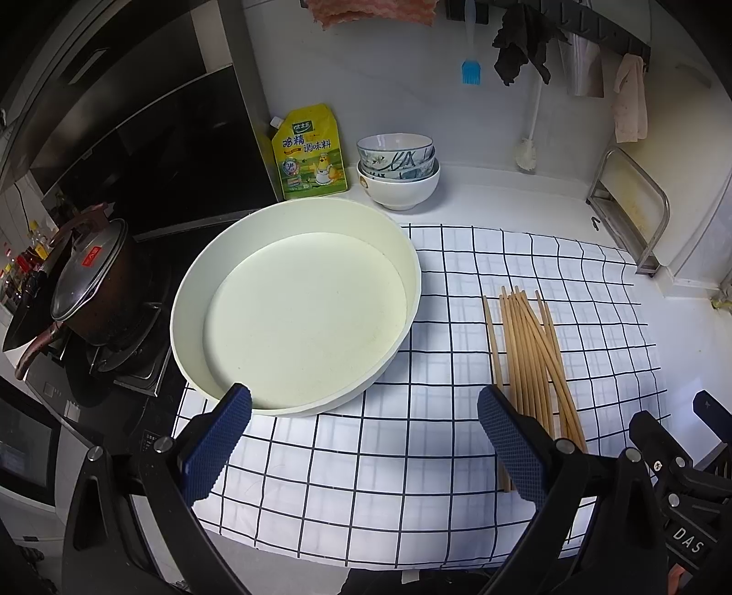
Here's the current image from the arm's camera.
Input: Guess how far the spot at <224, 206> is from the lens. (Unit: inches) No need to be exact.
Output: 19 in
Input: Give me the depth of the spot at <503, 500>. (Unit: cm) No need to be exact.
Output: 20 cm
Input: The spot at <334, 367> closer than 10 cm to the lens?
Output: No
